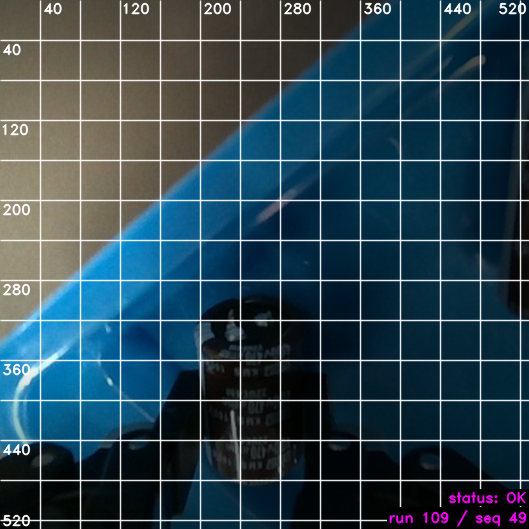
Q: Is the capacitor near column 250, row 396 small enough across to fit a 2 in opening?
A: yes
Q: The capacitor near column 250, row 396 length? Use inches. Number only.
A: 2.0
